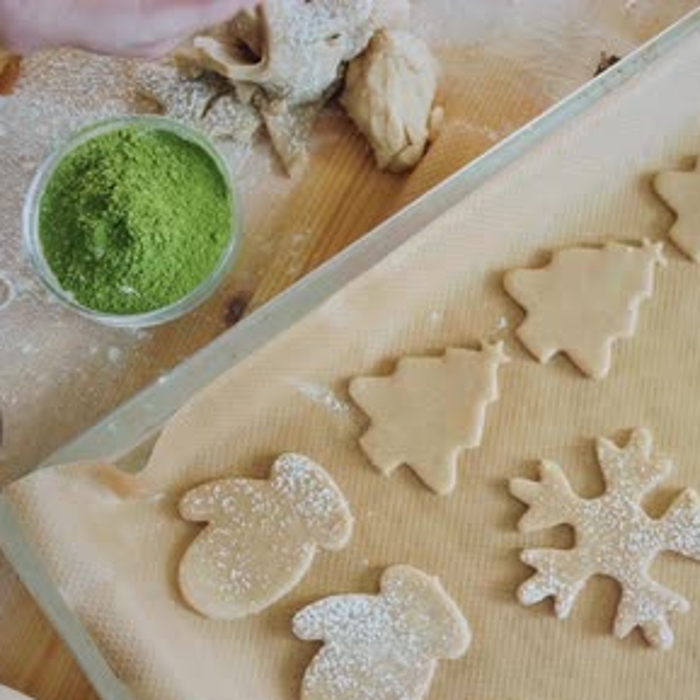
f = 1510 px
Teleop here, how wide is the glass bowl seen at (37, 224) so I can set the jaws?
Looks like 8.0 centimeters.
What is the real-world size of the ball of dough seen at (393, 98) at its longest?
I'd put the ball of dough seen at (393, 98) at 5.4 centimeters.
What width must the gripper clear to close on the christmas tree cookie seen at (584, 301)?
I'd estimate 4.7 centimeters.
